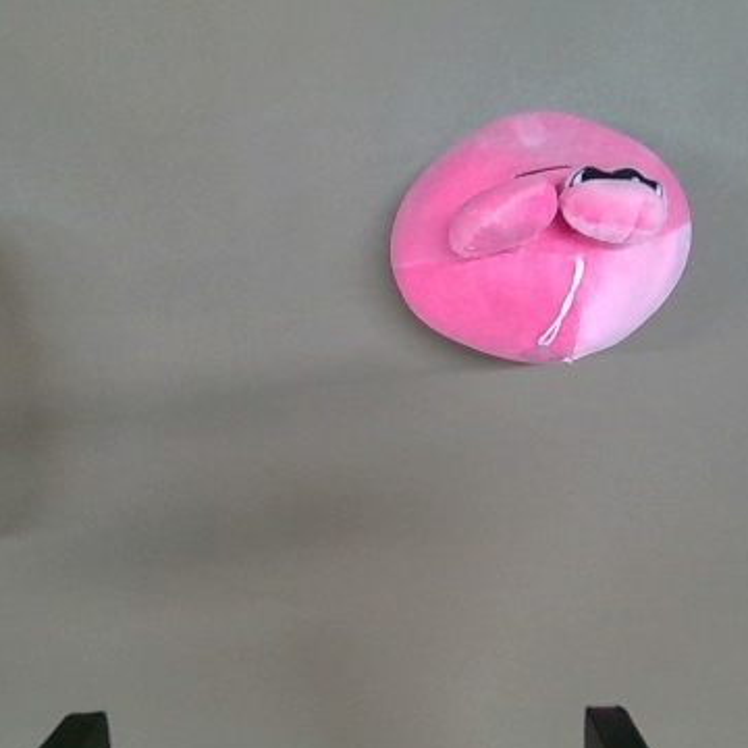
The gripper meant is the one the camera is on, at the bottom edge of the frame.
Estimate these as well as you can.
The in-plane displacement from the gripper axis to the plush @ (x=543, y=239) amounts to 92 mm right and 132 mm up.
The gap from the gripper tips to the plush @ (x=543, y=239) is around 336 mm.
